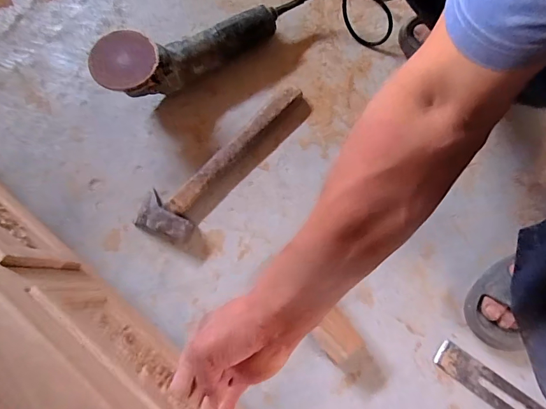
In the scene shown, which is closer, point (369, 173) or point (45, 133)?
point (369, 173)

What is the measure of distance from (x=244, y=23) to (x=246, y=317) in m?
0.467

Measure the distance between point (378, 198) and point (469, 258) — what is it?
0.356 m

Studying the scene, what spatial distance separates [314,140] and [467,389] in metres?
0.423

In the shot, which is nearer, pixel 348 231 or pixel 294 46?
pixel 348 231

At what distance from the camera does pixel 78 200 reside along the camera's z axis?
2.021 ft

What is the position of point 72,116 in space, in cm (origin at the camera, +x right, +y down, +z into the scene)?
(-32.5, -14.6, 64.8)

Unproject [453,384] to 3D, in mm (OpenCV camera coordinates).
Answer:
(250, 248, 525)

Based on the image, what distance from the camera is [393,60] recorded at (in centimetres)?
63.7

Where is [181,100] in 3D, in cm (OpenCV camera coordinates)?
(-14.8, -17.1, 63.6)

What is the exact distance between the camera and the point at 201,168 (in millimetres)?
598

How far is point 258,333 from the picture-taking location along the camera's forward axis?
345mm

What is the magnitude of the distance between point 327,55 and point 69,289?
51.0cm

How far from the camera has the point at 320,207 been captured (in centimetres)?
32.4

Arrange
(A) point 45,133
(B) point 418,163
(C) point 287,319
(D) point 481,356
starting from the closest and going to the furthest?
(B) point 418,163, (C) point 287,319, (D) point 481,356, (A) point 45,133

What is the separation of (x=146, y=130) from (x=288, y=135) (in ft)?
0.767

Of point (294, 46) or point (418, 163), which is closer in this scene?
point (418, 163)

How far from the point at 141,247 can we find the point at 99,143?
0.189m

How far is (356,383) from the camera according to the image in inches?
21.20

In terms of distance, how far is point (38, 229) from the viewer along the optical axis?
0.503 m

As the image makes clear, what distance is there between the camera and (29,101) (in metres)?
0.654

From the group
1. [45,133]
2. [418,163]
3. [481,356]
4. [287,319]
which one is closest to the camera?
[418,163]

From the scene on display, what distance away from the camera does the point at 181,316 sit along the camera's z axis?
57.1 cm
